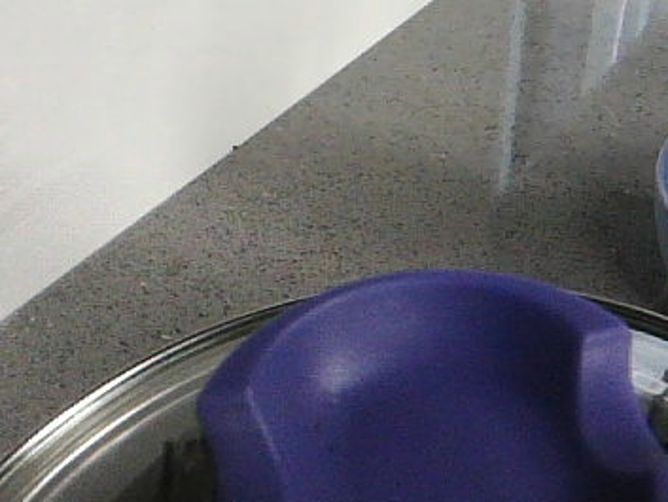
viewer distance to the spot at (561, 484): 4.1 in
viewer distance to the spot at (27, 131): 15.8 in
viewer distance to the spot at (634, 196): 19.1 in
